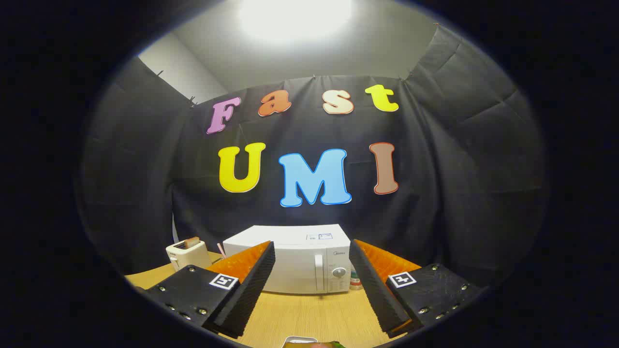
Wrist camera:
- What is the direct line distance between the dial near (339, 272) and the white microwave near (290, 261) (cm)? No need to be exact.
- ~15 cm
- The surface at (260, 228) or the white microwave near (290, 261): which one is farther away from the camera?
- The surface at (260, 228)
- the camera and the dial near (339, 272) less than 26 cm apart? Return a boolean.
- False
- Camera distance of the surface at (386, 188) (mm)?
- ~756 mm
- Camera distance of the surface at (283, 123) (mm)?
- ~874 mm
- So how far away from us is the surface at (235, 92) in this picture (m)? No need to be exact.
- ~0.96 m
